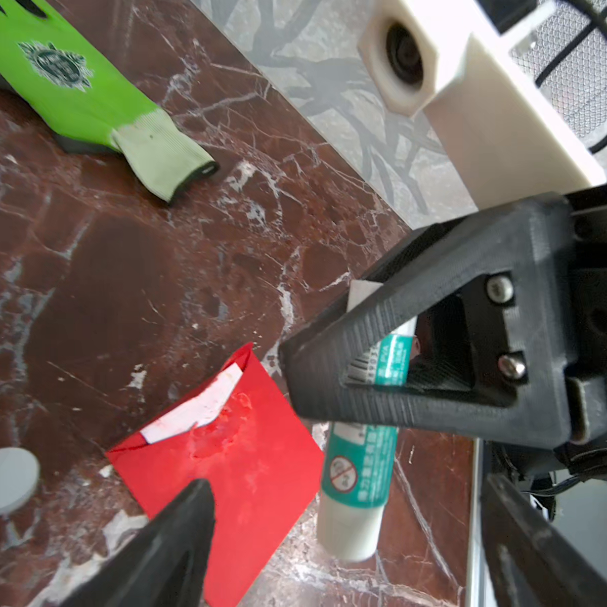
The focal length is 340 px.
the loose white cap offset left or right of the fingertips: Left 15.1 centimeters.
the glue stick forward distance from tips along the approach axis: 0.8 centimeters.
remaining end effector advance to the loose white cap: 3.7 centimeters.
